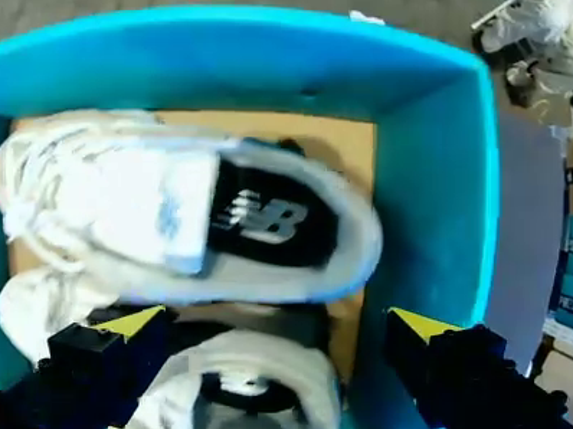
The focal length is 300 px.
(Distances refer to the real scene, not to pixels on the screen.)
pixel (320,16) to pixel (402,210) straight line: 0.14 meters
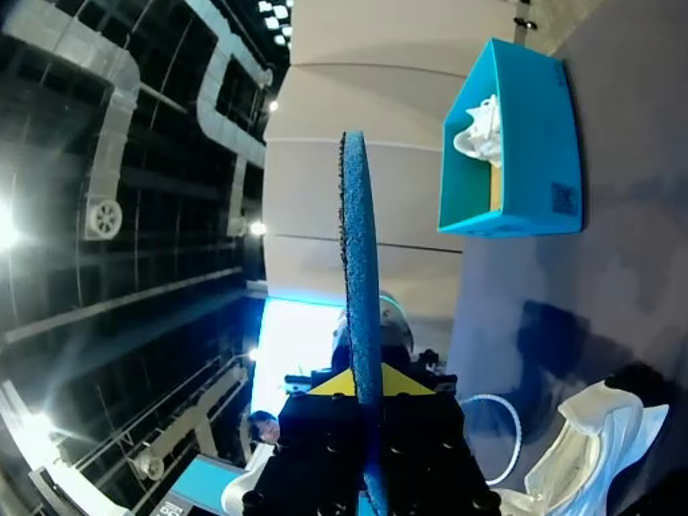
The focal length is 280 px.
pixel (208,239) to pixel (224,395) straight line: 3.47 meters
